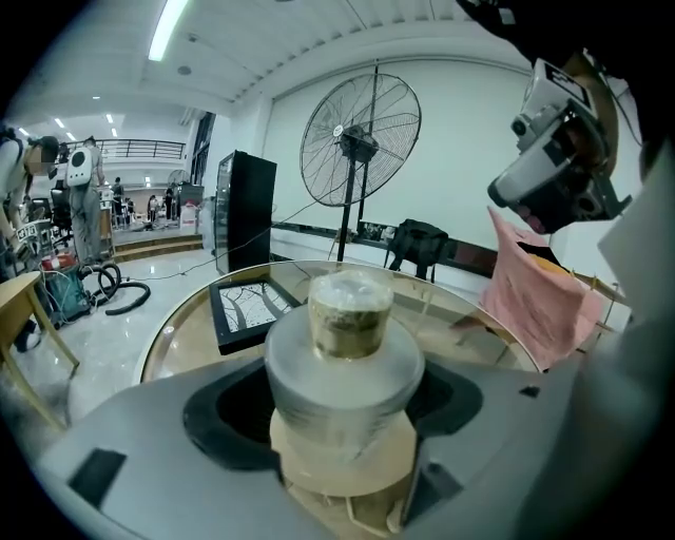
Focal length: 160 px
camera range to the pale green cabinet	pale green cabinet not visible
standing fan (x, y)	(359, 138)
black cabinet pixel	(244, 206)
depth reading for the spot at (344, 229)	36.9 inches
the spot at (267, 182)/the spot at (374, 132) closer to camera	the spot at (374, 132)
